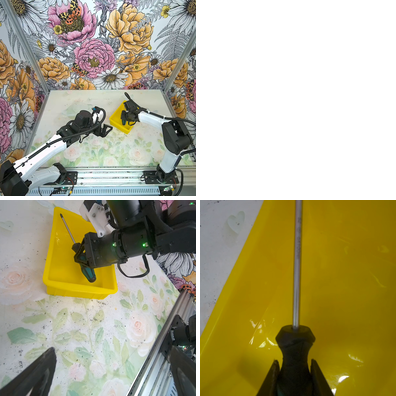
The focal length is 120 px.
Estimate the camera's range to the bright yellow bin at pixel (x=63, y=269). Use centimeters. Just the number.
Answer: 35.1
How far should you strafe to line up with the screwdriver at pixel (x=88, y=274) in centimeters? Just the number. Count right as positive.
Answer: -6.4
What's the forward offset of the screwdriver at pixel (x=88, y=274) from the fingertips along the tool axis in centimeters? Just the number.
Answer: 22.8
